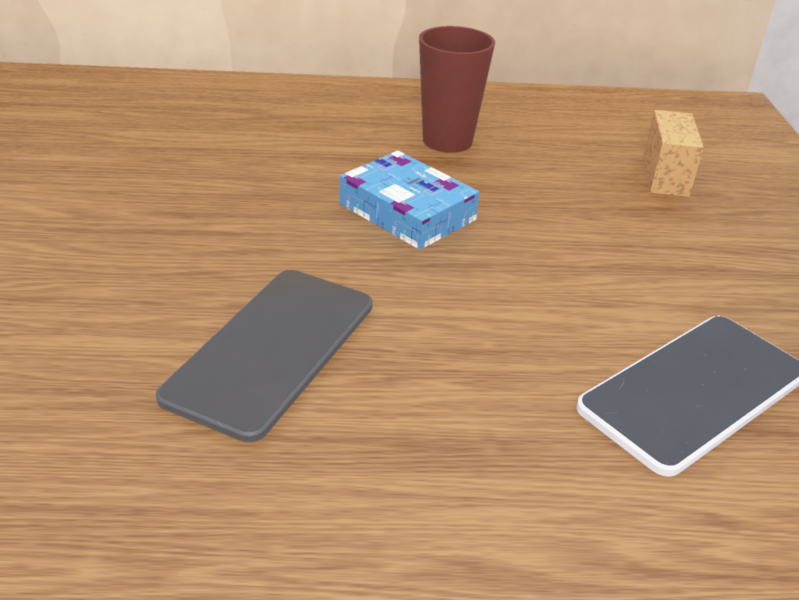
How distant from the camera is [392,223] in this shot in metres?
0.67

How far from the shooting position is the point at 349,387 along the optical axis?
538 mm

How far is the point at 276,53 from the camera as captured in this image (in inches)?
38.31

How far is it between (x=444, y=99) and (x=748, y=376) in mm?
357

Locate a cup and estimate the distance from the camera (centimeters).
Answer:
[452, 84], 74.9 centimeters

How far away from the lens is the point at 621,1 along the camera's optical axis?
946 millimetres

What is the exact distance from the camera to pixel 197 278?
2.036 ft

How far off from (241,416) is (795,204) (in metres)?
0.52

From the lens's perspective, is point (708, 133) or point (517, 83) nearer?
point (708, 133)

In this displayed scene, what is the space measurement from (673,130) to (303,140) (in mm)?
330

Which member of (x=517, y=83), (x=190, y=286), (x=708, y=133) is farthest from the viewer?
(x=517, y=83)

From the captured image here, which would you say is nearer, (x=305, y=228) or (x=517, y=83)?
(x=305, y=228)

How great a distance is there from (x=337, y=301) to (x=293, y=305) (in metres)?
0.03

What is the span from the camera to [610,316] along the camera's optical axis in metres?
0.61

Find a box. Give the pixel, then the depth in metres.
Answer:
(408, 198), 0.671 metres

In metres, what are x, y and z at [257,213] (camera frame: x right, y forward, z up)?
(-0.114, 0.695, 0.069)

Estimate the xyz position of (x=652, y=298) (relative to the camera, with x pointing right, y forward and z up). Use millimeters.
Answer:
(184, 630, 1)

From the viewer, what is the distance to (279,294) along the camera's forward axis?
1.956 feet

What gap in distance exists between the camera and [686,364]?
0.56 m
